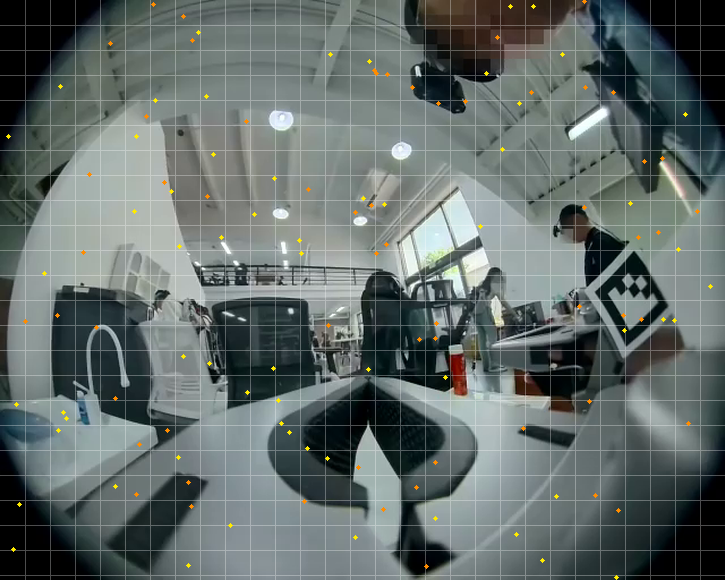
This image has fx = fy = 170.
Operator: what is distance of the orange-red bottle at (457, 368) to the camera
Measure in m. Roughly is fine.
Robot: 0.6 metres
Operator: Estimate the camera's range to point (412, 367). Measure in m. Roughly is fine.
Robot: 1.2 metres
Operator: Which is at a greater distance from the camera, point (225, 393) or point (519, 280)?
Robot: point (519, 280)
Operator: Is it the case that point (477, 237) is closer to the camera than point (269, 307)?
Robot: no
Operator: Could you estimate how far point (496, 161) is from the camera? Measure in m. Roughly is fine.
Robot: 1.3 metres
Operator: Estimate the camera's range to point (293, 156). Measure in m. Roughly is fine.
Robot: 3.4 metres
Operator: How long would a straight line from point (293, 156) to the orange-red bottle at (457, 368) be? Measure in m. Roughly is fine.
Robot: 5.0 metres
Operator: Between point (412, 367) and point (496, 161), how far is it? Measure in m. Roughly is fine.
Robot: 2.2 metres
